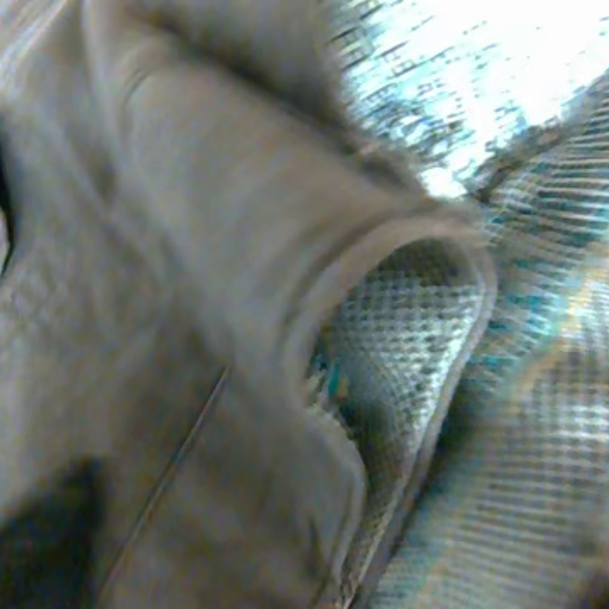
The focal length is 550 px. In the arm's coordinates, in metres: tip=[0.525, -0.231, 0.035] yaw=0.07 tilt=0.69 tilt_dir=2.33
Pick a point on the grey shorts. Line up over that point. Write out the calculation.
Grey shorts: pixel (83, 305)
Spot straight below the gripper: (294, 496)
Gap right in the image ≈ -0.047 m
Gap up in the image ≈ 0.036 m
Image right, in the arm's axes = (cos(yaw), sin(yaw)) = (cos(0.07), sin(0.07)) = (0.998, 0.070)
Image up, in the arm's axes = (-sin(yaw), cos(yaw)) = (-0.070, 0.998)
Move = gap right * image right + gap up * image up = -0.047 * (0.998, 0.070) + 0.036 * (-0.070, 0.998) = (-0.049, 0.033) m
New position = tip + move = (0.525, -0.231) + (-0.049, 0.033) = (0.476, -0.198) m
Length of the move = sqrt((-0.049)^2 + 0.033^2) = 0.059 m
Lined up before moving (within 0.02 m)? 0.059 >= 0.02, so no
